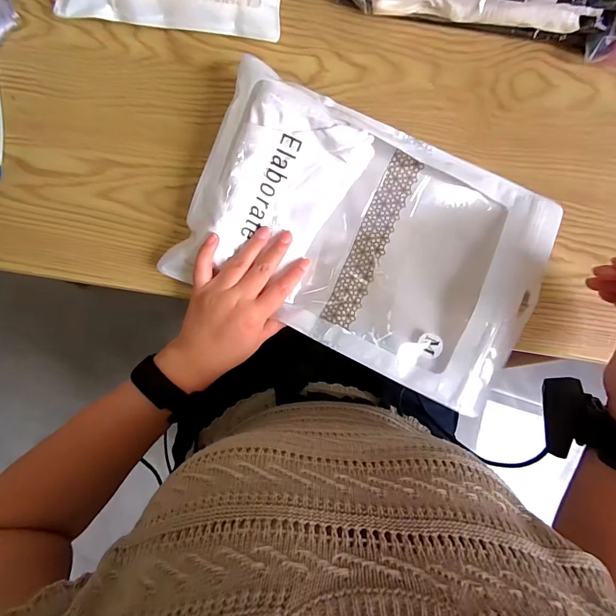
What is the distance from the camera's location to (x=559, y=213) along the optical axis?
378 millimetres

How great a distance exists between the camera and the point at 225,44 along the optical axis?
413 millimetres

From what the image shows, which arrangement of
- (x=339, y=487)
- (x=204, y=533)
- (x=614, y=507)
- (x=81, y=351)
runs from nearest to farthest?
(x=204, y=533) → (x=339, y=487) → (x=614, y=507) → (x=81, y=351)

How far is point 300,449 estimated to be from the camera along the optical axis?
0.844 ft

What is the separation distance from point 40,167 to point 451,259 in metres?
0.442

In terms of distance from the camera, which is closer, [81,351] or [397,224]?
[397,224]

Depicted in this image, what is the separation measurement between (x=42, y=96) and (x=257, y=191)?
27.6 centimetres

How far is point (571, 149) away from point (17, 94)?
1.980 feet

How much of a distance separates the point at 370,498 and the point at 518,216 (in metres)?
0.314

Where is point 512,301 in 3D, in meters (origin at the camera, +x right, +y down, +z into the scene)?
(0.195, -0.007, 0.353)

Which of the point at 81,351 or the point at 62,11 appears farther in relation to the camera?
the point at 81,351

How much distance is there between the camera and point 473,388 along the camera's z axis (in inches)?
13.87

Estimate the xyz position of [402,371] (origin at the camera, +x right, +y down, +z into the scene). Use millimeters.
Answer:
(90, 60, 352)

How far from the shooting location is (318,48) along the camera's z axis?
0.408 metres

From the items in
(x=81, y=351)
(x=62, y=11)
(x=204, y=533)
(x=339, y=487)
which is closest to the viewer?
(x=204, y=533)

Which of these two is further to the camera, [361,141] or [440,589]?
[361,141]

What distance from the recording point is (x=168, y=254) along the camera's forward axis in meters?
0.366

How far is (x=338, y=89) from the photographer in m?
0.402

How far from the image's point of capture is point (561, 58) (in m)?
0.403

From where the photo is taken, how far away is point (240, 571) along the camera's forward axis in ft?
0.601

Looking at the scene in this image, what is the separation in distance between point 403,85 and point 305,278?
0.240 m

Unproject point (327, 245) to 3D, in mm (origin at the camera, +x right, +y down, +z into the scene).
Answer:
(20, -64, 381)

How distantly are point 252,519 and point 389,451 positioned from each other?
104 mm
